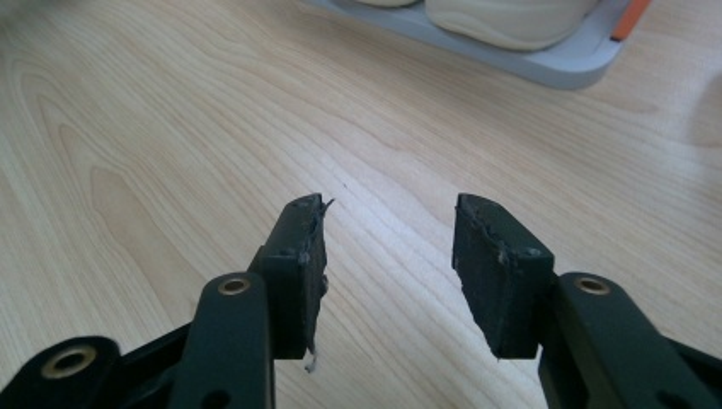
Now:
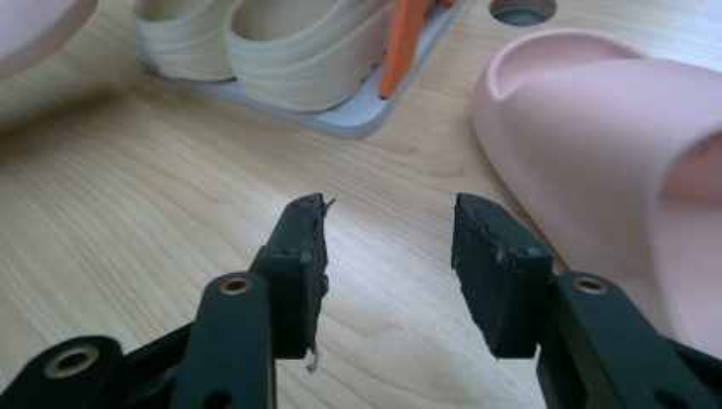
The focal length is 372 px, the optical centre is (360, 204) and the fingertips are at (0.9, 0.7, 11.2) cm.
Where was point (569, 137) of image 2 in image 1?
out of view
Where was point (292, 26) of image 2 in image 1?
out of view
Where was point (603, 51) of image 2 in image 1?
out of view
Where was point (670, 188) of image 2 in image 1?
out of view
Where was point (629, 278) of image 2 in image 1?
out of view
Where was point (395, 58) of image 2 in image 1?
out of view
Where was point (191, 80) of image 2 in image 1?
[355, 3]
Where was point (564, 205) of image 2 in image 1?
out of view
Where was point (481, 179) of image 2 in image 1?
out of view
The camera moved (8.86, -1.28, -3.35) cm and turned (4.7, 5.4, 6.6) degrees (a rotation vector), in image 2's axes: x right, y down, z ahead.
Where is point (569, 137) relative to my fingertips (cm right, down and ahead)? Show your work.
In image 1: out of view, so can't triangulate
Depth by eye: about 15.1 cm
Right of the camera = (x - centre x) * depth / focal length = (569 - 360) * 15.1 / 372 = 8.5 cm
Down from the camera = (y - centre y) * depth / focal length = (137 - 204) * 15.1 / 372 = -2.7 cm
From the fingertips = (right, down, depth) - fingertips = (8.5, -2.7, 15.1) - (0.9, 0.7, 11.2) = (7.6, -3.4, 3.9) cm
Would closing now pinch that exact spot? no
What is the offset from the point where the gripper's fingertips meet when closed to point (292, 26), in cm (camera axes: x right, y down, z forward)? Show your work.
In image 1: out of view, so can't triangulate
Depth by eye: about 24.2 cm
Right of the camera = (x - centre x) * depth / focal length = (292 - 360) * 24.2 / 372 = -4.4 cm
Down from the camera = (y - centre y) * depth / focal length = (26 - 204) * 24.2 / 372 = -11.6 cm
From the fingertips = (right, down, depth) - fingertips = (-4.4, -11.6, 24.2) - (0.9, 0.7, 11.2) = (-5.3, -12.3, 13.0) cm
Would closing now pinch that exact spot? no
